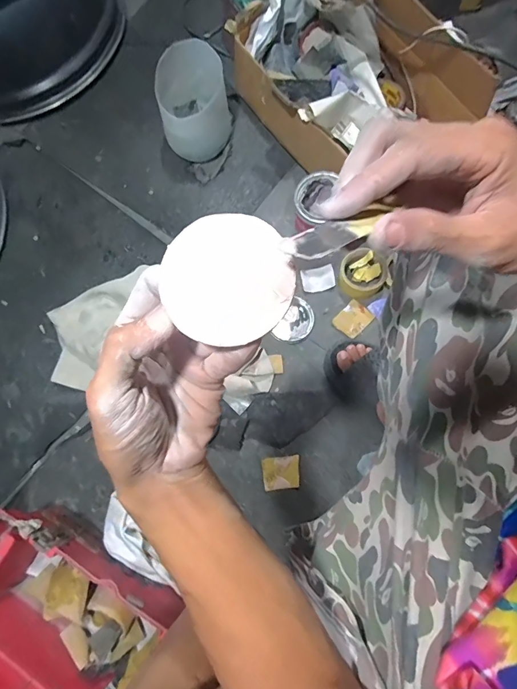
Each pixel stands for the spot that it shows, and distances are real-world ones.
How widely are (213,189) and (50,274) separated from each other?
0.41m

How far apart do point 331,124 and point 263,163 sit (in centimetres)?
17.4

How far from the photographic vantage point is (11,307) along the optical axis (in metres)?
0.83

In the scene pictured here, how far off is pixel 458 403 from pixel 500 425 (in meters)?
0.05

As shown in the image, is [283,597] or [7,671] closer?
[283,597]

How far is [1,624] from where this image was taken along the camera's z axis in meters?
0.62

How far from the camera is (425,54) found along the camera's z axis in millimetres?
726

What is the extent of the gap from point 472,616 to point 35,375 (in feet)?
2.67

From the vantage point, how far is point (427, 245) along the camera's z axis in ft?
0.65

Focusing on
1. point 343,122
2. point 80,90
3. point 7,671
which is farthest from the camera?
point 80,90

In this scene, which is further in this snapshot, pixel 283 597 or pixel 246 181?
pixel 246 181

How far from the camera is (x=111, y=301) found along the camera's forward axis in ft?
2.48

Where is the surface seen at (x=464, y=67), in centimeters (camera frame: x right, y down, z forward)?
(37.8, -51.0, 70.7)

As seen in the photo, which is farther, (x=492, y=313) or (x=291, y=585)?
(x=492, y=313)

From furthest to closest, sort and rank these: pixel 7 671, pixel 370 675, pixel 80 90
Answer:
pixel 80 90, pixel 7 671, pixel 370 675

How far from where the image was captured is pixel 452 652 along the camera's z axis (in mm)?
289

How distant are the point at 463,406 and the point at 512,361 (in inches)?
2.45

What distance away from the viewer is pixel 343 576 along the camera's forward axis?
39.5 centimetres

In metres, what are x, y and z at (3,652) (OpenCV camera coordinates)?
(-0.387, 0.468, 0.584)

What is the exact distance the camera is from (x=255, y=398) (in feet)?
2.42

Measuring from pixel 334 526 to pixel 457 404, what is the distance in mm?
199

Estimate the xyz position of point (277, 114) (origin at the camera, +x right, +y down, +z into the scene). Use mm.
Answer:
(39, -480, 803)

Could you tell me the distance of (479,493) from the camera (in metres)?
0.32
